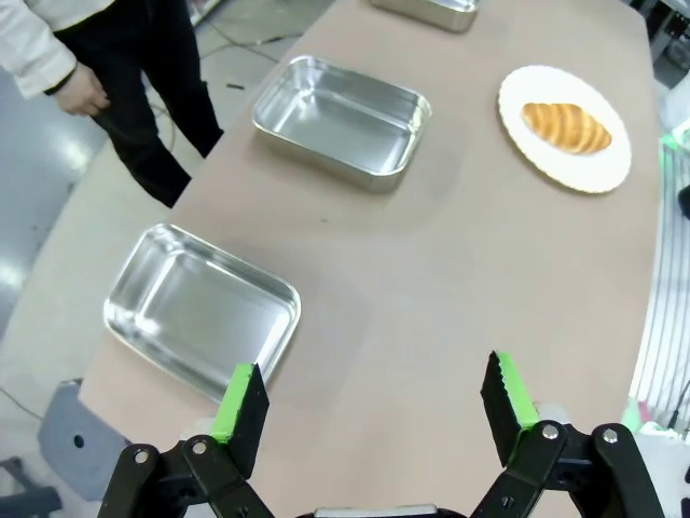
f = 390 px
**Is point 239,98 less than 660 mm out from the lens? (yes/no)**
No

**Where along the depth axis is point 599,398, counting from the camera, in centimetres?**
37.1 cm

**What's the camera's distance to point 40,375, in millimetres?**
1212 mm

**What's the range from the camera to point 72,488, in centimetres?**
70.3 cm

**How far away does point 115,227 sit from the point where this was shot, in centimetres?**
140.0 cm

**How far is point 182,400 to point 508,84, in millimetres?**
581 mm

